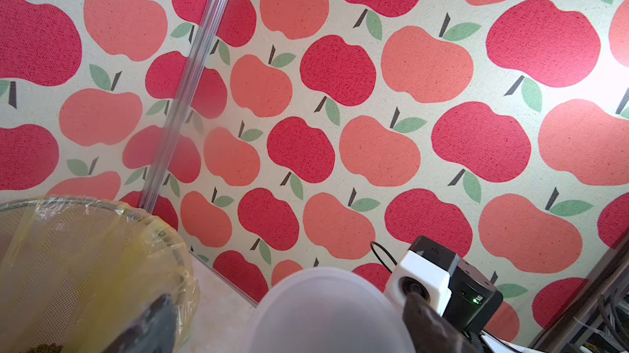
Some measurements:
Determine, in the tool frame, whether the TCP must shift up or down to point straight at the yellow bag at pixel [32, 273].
down
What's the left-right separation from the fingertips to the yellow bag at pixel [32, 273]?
left by 32.9cm
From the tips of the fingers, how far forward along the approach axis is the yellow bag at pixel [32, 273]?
about 18.4cm
